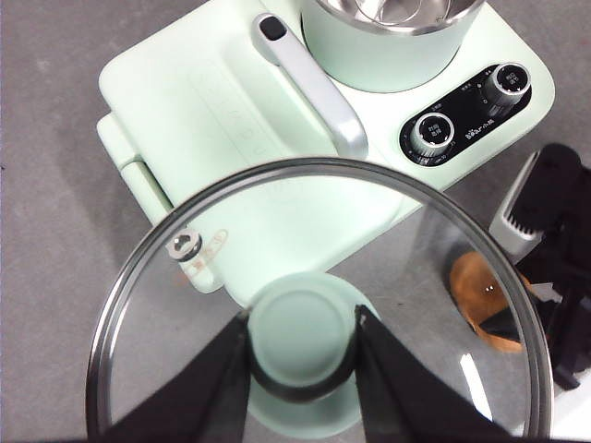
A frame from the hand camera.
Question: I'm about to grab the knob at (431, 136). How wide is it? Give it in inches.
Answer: Looks like 1.3 in.

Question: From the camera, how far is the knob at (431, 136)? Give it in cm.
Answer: Close to 35.2 cm.

